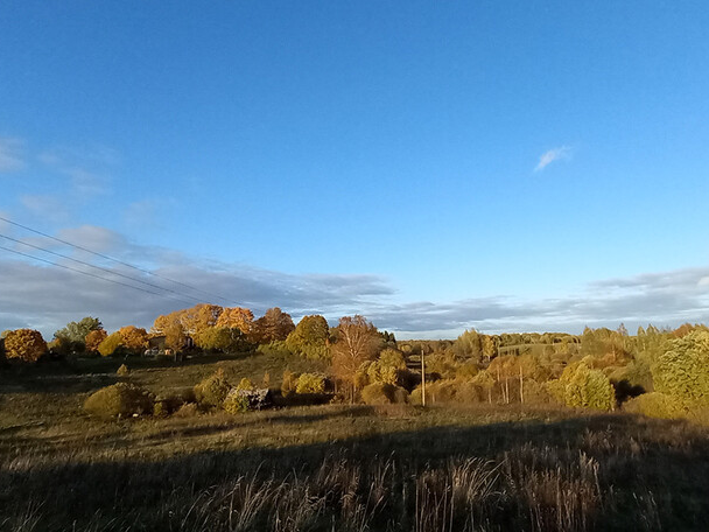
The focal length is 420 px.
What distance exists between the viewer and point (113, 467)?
1172 centimetres

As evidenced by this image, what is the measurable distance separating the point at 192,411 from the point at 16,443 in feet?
53.0

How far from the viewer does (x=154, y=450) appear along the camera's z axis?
1719 cm

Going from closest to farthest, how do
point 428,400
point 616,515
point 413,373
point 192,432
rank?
point 616,515 → point 192,432 → point 428,400 → point 413,373

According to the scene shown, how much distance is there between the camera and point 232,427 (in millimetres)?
27654

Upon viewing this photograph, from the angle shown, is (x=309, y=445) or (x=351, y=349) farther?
(x=351, y=349)

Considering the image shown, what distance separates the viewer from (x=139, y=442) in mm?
20828

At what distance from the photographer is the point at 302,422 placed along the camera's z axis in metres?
29.4

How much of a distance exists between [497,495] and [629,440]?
13952mm

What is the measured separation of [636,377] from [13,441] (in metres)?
58.6

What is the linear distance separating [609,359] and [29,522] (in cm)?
7685

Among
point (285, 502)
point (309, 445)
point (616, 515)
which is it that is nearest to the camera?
point (285, 502)

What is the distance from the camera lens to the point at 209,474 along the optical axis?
10912mm

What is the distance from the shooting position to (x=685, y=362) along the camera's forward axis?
1286 inches

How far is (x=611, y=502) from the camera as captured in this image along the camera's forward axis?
837cm

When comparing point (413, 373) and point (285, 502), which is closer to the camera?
point (285, 502)

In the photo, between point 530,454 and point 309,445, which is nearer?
point 530,454

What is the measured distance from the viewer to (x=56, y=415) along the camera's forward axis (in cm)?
3673

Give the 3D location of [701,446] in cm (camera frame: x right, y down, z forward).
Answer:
(1656, 862, 1883)

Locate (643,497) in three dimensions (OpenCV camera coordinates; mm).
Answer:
(5953, 4780, 8212)

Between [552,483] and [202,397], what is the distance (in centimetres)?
3902

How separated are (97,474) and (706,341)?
131 ft

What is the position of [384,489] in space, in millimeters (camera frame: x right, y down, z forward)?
(613, 4432, 8250)
